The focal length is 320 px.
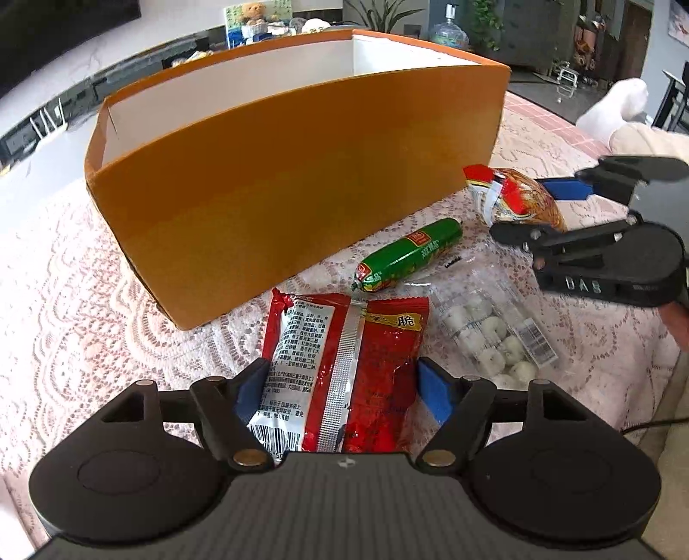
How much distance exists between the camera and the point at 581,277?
0.406 ft

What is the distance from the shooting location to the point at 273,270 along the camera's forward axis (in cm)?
19.1

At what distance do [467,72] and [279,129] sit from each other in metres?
0.137

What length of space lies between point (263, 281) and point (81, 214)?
28.0 centimetres

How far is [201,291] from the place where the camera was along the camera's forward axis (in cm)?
16.4

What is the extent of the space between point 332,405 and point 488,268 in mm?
147

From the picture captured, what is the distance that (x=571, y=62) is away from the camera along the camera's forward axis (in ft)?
8.761

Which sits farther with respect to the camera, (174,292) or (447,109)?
(447,109)

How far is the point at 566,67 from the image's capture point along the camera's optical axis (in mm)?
2371

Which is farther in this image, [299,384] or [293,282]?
[293,282]

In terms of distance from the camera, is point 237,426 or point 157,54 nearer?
point 237,426

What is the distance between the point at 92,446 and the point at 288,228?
0.477 feet

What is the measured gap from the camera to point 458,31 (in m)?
1.638

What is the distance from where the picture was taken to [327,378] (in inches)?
5.17

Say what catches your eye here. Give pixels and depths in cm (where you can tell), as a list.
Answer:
- green sausage (409,254): 18.8 cm
- open orange box (301,181): 15.8 cm
- cable (646,424)
- red snack bag (344,362): 13.6 cm

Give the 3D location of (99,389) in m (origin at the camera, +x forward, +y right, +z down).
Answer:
(0.154, -0.159, 0.065)

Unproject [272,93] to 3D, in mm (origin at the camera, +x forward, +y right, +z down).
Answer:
(300, -80, -213)

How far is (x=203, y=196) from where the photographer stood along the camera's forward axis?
12.9cm
